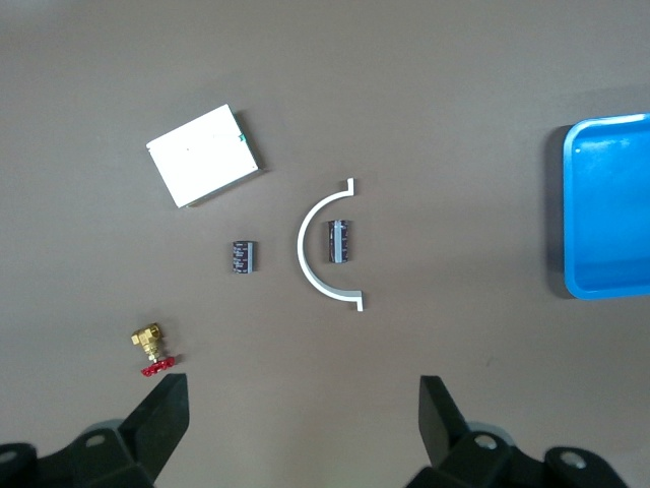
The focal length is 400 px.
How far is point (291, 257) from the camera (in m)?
0.614
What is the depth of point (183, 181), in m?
0.560
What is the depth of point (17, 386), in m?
0.650
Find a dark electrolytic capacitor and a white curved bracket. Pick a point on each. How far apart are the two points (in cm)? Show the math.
Dark electrolytic capacitor: at (337, 226), depth ~ 57.5 cm
White curved bracket: at (348, 295), depth ~ 60.4 cm
Gap in the image plane ~ 10.5 cm
Depth gap = 60.4 - 57.5 = 2.9 cm
Straight-line distance = sqrt(gap in the image plane**2 + depth gap**2) = sqrt(10.5**2 + 2.9**2) = 10.9 cm
